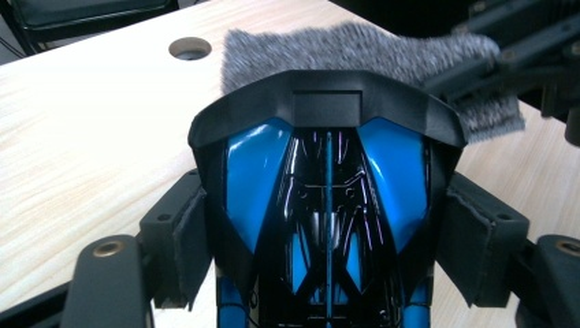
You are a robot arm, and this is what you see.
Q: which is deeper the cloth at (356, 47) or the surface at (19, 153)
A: the surface at (19, 153)
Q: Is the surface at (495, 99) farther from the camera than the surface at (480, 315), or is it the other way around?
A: the surface at (480, 315)
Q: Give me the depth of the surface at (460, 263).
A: approx. 0.068 meters
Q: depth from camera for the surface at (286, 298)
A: approx. 0.074 meters
